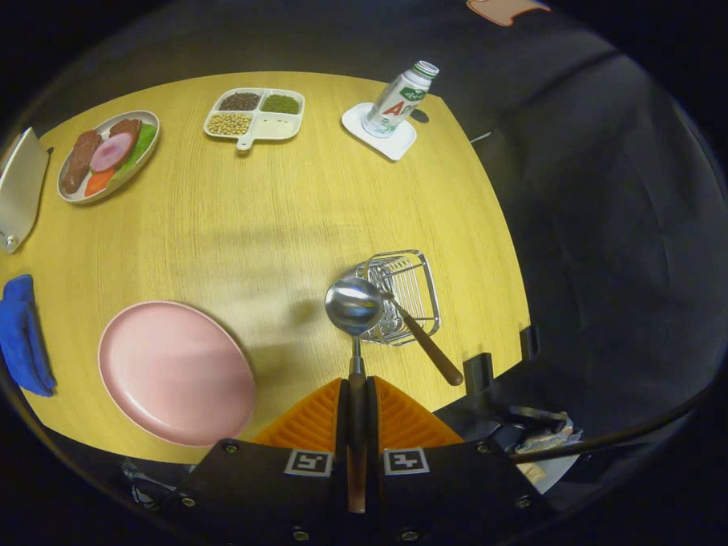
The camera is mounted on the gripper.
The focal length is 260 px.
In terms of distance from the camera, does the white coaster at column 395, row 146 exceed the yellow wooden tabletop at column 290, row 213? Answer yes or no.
yes

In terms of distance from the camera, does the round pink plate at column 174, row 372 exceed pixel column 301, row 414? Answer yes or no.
yes

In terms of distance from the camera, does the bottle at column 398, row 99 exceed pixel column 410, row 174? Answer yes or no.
no

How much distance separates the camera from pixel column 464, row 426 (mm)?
935 mm

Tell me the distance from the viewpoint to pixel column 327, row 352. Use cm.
30.9 cm

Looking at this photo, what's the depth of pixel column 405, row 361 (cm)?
34.9 cm

